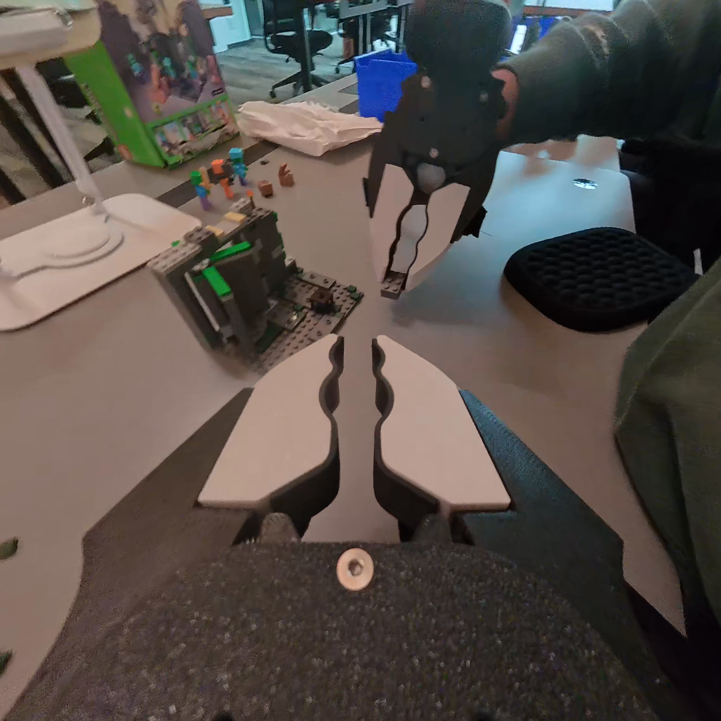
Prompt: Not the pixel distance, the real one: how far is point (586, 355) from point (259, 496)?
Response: about 0.301 meters

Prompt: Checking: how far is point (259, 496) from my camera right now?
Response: about 0.063 meters

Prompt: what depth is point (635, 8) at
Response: about 0.231 meters

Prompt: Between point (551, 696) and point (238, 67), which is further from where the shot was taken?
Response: point (238, 67)

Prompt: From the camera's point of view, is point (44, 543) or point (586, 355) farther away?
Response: point (586, 355)

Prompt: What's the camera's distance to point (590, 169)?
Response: about 0.506 meters

